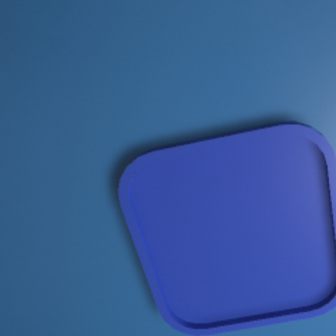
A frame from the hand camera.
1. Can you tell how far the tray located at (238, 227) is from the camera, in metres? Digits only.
0.302
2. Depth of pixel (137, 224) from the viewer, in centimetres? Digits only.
30.8
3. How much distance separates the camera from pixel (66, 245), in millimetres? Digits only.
333
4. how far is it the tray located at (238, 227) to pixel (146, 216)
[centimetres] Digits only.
7.4
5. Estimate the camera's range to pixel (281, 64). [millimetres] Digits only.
262
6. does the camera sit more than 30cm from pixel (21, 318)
Yes
